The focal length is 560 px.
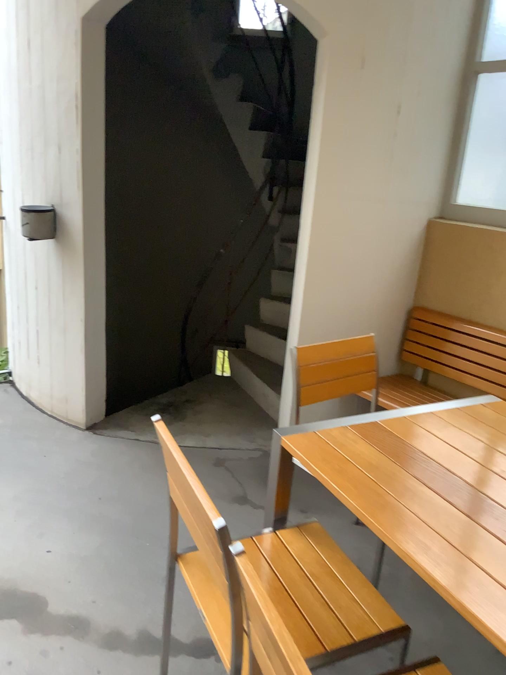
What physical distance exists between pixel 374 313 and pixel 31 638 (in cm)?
210

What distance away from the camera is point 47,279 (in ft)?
9.85

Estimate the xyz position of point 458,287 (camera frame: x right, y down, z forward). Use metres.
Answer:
(1.06, -0.22, 2.87)

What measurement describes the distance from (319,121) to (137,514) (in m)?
1.89

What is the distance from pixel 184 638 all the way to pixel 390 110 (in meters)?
2.36

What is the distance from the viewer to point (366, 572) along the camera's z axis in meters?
2.21

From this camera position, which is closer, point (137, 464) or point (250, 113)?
point (137, 464)

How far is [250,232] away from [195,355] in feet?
3.26

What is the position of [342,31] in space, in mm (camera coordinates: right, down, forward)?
(396, -1303, 2447)

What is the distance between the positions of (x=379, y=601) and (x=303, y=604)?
0.18 m

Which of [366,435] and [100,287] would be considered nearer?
[366,435]

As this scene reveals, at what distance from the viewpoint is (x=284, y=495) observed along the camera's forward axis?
1660mm

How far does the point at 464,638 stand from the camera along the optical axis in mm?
1777

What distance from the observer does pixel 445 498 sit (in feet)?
4.36

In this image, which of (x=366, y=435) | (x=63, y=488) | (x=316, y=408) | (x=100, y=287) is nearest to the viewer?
(x=366, y=435)

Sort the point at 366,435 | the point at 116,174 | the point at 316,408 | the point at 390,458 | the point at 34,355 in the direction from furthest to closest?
1. the point at 116,174
2. the point at 34,355
3. the point at 316,408
4. the point at 366,435
5. the point at 390,458

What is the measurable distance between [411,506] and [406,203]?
1.98m

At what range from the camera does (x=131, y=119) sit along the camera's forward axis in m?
4.84

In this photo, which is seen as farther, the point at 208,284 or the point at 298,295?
the point at 208,284

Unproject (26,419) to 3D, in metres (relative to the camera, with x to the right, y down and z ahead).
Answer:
(-1.24, 0.49, 3.07)

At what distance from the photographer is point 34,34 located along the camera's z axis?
2.62m

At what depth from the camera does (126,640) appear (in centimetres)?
174

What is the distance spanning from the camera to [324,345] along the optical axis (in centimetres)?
215
